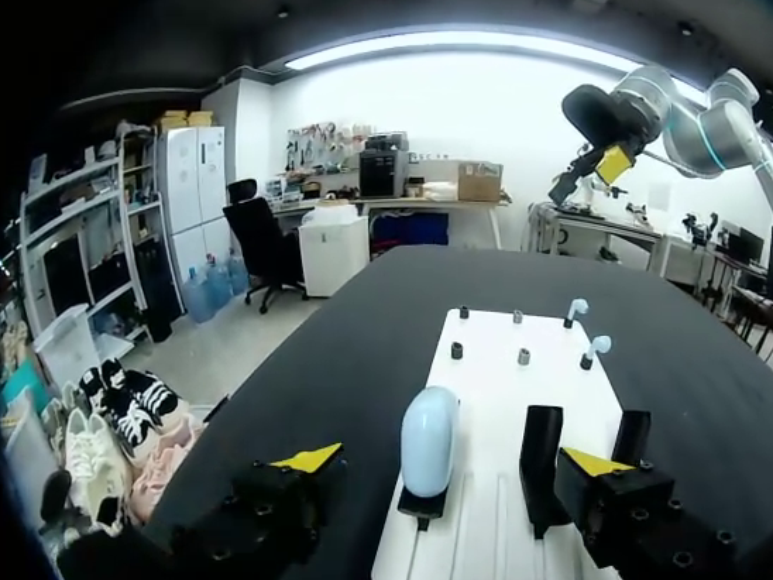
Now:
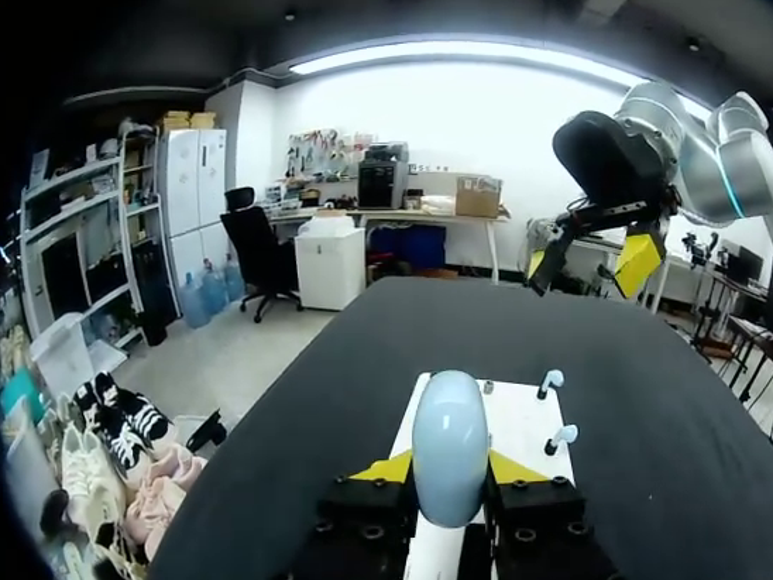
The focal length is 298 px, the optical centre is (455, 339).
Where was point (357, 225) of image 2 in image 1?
[360, 213]
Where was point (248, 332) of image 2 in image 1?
[254, 324]
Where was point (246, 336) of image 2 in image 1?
[252, 328]
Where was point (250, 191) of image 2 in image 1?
[252, 182]
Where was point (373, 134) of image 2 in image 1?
[371, 125]
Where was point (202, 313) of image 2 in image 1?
[206, 308]
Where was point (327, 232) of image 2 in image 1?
[331, 220]
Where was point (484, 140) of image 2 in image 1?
[483, 127]
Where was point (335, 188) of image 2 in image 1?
[335, 179]
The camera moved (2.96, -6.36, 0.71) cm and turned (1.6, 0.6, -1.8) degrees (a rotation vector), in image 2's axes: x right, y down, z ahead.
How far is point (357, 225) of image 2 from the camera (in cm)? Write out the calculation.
Same point in image 1: (360, 213)
Lens distortion: too large to triangulate
Depth ≈ 243.1 cm
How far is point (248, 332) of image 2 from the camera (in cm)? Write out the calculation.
Same point in image 1: (254, 324)
Lens distortion: too large to triangulate
Depth ≈ 191.3 cm
